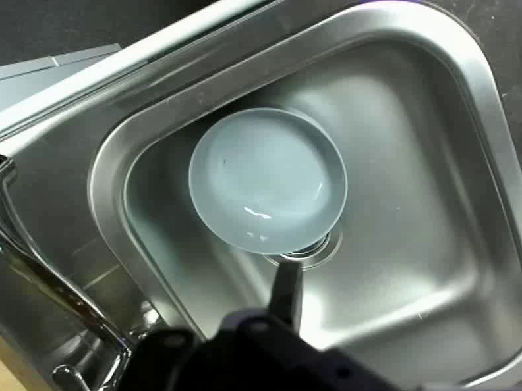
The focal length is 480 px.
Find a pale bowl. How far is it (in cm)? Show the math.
Pixel: (267, 182)
Endpoints: (188, 181), (347, 181)
Size in pixels = 347 - 188 = 159 px
True size ~ 18.0 cm
Distance = focal length * true size / size in pixels = 480 * 18.0 / 159 = 54.3 cm
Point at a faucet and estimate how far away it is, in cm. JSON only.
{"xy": [38, 257], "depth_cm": 36.6}
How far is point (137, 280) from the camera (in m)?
0.484
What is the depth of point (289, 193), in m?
0.600
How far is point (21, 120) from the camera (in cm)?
34.4
